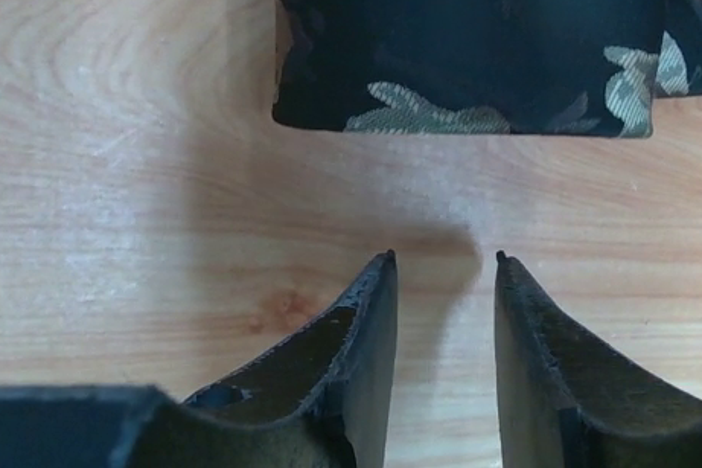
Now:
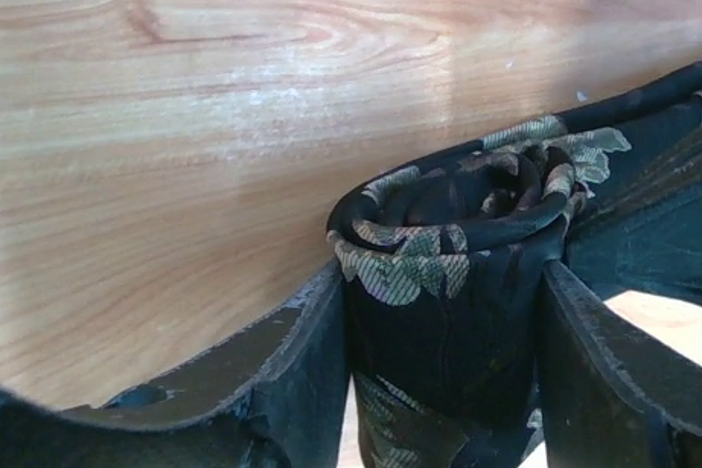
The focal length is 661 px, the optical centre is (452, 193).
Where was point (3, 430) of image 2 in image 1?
on the gripper
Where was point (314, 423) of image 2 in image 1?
on the gripper
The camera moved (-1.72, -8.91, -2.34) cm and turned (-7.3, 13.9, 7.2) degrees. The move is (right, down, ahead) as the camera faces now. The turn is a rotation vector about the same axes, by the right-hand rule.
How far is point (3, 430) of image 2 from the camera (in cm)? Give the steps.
Match in image 1: it moves with the camera, so can't triangulate
Depth ≈ 3.5 cm
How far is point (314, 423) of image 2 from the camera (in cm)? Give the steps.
Match in image 1: it moves with the camera, so can't triangulate
Depth ≈ 10.0 cm
